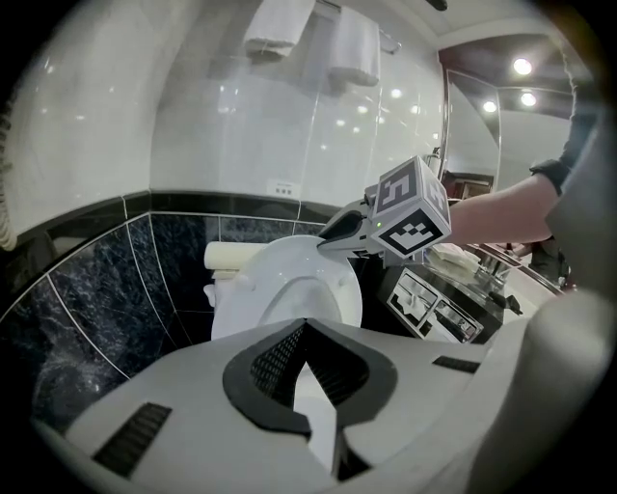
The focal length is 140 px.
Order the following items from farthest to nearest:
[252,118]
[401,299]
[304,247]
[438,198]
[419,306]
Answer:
[401,299] > [419,306] > [252,118] > [304,247] > [438,198]

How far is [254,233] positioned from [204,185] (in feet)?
0.66

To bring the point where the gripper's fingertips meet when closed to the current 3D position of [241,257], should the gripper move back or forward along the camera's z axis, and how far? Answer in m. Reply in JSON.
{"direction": "forward", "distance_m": 0.258}

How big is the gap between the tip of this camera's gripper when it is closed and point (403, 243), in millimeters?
116

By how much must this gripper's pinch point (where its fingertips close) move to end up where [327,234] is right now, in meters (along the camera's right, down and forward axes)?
(0.031, -0.071, 0.157)

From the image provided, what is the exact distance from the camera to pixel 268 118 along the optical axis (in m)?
0.31

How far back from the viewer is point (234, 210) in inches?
15.44

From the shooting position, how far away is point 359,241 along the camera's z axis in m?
0.20

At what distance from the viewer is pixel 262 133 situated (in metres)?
0.33

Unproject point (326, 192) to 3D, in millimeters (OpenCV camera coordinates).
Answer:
(66, -169, 455)

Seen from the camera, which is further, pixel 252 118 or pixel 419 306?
pixel 419 306

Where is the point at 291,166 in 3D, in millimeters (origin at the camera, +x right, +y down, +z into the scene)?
(-41, -226, 390)

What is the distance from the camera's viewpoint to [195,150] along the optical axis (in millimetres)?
291

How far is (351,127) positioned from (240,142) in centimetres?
34.2

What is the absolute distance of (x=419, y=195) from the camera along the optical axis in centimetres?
10.0

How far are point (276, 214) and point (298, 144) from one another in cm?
21.8

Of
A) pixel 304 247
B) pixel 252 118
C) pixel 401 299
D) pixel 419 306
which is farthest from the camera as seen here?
pixel 401 299

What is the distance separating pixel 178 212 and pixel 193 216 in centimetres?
4.7

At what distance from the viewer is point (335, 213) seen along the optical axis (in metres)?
0.49

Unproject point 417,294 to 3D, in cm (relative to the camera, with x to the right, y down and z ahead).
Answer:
(36.7, 16.5, 39.5)

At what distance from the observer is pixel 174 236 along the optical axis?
0.36m

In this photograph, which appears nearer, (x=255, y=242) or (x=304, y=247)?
(x=304, y=247)

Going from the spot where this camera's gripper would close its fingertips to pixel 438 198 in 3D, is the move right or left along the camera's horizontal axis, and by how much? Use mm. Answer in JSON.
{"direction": "right", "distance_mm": 118}

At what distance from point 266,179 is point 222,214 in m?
0.16

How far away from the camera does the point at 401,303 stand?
0.45 metres

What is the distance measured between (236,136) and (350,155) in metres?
0.35
